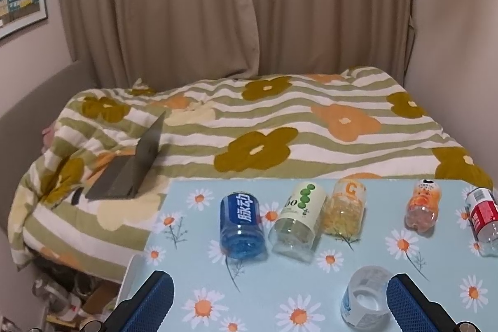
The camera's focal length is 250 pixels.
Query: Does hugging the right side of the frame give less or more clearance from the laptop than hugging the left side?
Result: More
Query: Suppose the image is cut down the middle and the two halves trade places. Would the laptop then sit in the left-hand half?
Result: No
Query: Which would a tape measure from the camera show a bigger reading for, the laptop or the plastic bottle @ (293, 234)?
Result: The laptop
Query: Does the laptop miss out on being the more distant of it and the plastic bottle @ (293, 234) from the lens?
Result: No
